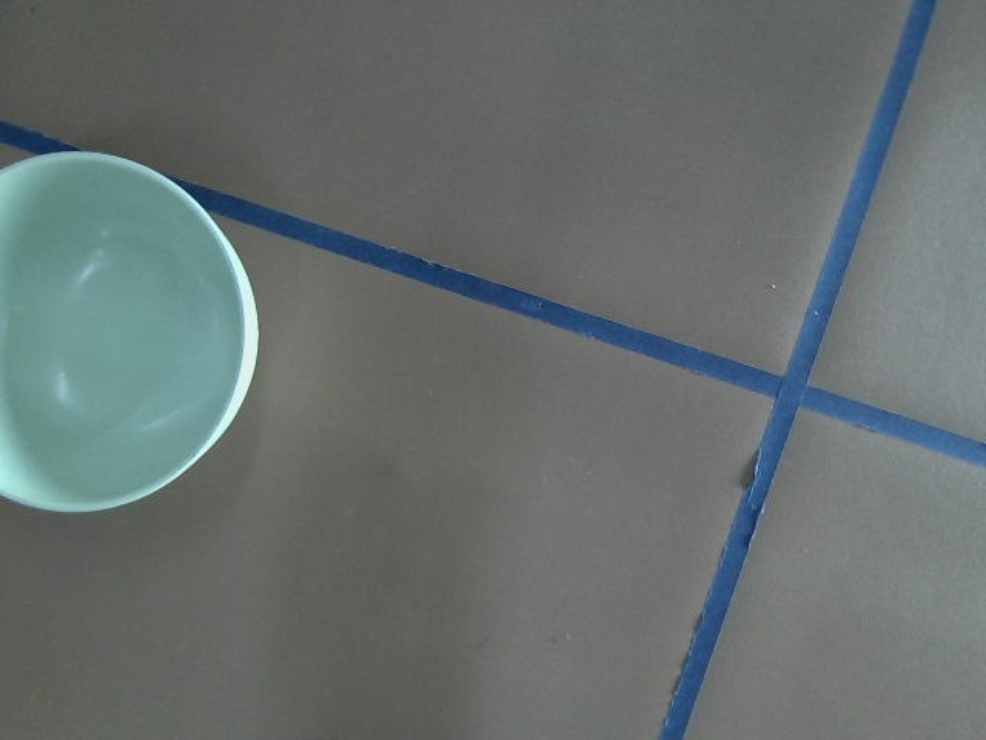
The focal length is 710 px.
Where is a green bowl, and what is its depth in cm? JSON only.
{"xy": [128, 312], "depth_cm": 30.7}
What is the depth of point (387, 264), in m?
0.317
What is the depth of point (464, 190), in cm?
31.6
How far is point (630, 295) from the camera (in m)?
0.313
